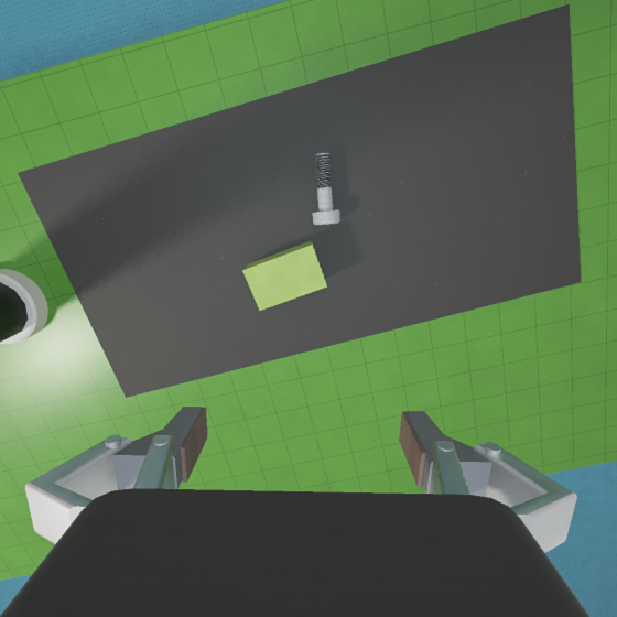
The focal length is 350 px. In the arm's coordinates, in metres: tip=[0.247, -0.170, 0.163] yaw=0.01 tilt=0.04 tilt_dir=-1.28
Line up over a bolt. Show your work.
Bolt: pixel (324, 193)
Spot straight below the gripper: (304, 280)
Gap right in the picture ≈ 0.020 m
Gap up in the picture ≈ 0.092 m
Picture right, in the arm's axes = (cos(yaw), sin(yaw)) = (cos(0.01), sin(0.01)) = (1.000, 0.010)
Picture up, in the arm's axes = (-sin(yaw), cos(yaw)) = (-0.010, 1.000)
Move = gap right * picture right + gap up * picture up = 0.020 * (1.000, 0.010) + 0.092 * (-0.010, 1.000) = (0.019, 0.092) m
Target = tip + move = (0.247, -0.170) + (0.019, 0.092) = (0.266, -0.078) m
Distance to move = sqrt(0.019^2 + 0.092^2) = 0.094 m
Lined up to begin with (within 0.02 m)? 0.094 >= 0.02, so no
